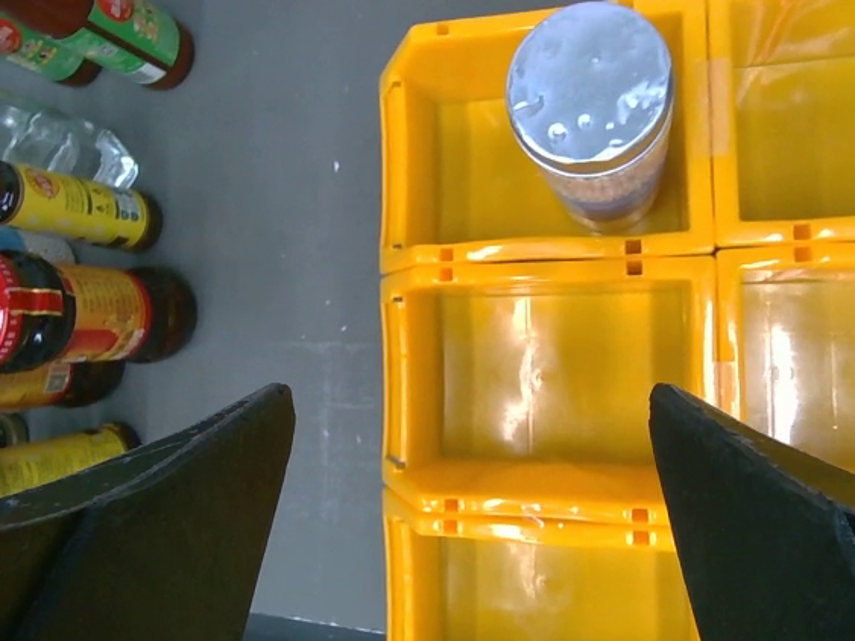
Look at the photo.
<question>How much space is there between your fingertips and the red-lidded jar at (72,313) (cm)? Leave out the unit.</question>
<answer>27.9</answer>
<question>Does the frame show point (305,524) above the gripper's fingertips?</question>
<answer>no</answer>
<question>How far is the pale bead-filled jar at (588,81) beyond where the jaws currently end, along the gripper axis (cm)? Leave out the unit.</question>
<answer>10.9</answer>
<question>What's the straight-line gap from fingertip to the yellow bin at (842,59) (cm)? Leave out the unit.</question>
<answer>30.2</answer>
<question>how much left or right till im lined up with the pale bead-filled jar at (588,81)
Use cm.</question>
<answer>right 3.9</answer>
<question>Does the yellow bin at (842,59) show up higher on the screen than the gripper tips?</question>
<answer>yes</answer>
